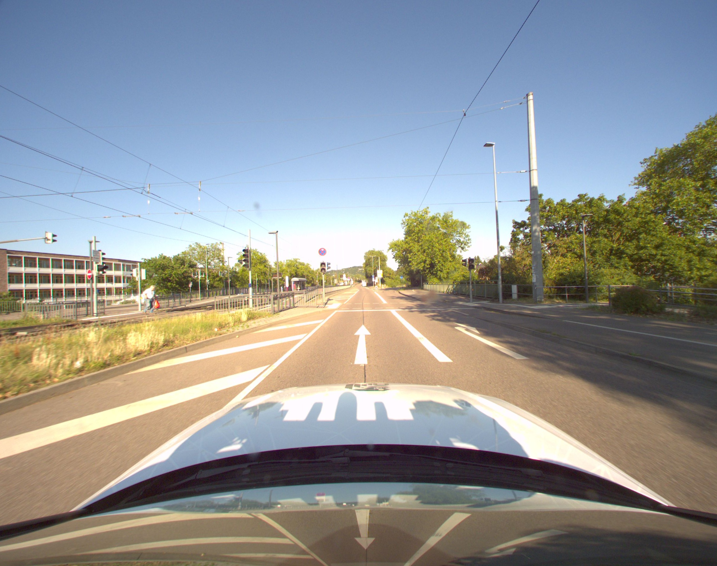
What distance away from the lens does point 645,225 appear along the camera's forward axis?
19.3m

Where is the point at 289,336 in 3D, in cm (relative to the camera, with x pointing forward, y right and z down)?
(792, -220, 162)

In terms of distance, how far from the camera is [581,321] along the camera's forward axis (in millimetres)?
8531

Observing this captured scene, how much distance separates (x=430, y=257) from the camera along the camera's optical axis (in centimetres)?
4769

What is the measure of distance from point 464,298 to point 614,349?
57.5 ft

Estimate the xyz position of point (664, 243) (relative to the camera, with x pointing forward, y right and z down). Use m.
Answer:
(18.22, 20.47, -2.55)

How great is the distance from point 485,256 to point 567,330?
12812mm

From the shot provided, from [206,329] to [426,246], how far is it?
43.7m

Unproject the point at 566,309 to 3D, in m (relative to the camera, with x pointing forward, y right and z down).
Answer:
(11.20, 8.45, 1.17)

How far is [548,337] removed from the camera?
23.0ft

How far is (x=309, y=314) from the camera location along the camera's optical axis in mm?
13295

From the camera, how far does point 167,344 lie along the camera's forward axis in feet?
20.2

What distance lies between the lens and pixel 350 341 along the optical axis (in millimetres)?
7199

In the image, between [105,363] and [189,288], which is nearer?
[105,363]

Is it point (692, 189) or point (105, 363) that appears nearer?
point (105, 363)

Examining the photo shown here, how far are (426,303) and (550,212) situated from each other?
17.2 meters

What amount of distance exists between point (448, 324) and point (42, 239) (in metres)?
28.4

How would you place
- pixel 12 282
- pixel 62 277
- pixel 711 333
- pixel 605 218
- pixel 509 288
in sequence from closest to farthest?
pixel 711 333
pixel 509 288
pixel 605 218
pixel 12 282
pixel 62 277

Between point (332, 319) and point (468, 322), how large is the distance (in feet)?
18.2

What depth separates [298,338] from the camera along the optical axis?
25.1ft

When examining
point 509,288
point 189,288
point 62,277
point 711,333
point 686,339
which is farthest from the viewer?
point 62,277

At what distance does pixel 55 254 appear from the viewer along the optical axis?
75779 millimetres

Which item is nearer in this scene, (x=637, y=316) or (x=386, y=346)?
(x=386, y=346)
